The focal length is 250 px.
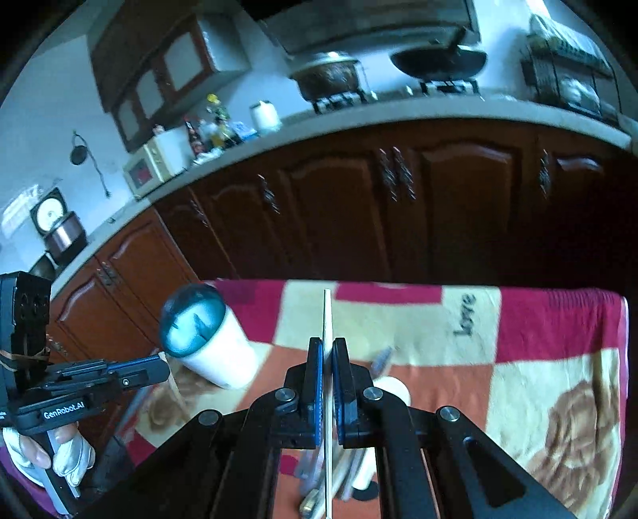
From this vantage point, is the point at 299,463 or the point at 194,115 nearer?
the point at 299,463

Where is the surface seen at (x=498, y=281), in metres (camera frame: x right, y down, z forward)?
(0.587, -0.009, 0.664)

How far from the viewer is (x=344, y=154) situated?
0.600 m

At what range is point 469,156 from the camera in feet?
1.538

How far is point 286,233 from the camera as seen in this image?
0.879m

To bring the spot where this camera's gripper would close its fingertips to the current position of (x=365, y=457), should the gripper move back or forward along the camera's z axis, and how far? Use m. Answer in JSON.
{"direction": "forward", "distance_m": 0.097}

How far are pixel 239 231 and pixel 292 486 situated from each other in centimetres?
92.3

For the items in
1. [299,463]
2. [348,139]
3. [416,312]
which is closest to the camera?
[299,463]

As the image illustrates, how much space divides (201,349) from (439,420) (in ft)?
0.965

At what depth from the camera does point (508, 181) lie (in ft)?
1.495

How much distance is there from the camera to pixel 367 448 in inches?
9.18

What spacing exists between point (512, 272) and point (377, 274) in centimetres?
48.4

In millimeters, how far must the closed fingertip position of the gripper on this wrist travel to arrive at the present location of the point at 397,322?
226

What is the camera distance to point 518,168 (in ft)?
1.379

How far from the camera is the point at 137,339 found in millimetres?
1013

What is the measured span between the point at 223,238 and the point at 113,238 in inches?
23.64

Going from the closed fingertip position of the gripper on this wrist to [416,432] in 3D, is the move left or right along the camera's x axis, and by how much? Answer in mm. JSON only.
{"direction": "right", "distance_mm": 28}

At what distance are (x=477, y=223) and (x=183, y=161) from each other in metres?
1.497

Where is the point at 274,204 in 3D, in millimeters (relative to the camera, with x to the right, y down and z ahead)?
(-162, -272, 805)

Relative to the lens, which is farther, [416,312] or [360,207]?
[360,207]

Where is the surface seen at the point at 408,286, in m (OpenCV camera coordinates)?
(0.125, 0.003, 0.337)

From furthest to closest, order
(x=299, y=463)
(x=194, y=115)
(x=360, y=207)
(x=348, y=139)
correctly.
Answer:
(x=194, y=115) > (x=360, y=207) > (x=348, y=139) > (x=299, y=463)

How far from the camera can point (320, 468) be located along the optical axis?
232 mm

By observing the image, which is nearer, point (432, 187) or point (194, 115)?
point (432, 187)

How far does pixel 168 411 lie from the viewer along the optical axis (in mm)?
345

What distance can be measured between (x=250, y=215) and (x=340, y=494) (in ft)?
2.904

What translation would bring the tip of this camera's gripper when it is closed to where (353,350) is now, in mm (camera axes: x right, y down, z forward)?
(45, 60, 216)
